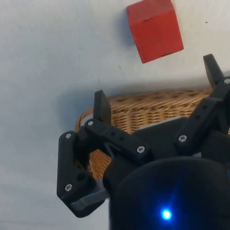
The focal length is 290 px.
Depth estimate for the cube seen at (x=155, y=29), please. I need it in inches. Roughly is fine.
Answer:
12 inches
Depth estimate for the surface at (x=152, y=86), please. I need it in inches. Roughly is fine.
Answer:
16 inches
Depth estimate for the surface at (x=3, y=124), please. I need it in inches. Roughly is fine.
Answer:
18 inches
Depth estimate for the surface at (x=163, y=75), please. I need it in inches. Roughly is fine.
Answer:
16 inches
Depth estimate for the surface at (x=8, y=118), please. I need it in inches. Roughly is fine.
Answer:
17 inches
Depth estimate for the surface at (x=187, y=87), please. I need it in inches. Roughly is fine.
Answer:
16 inches
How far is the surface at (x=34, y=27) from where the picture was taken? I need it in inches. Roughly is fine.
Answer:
14 inches
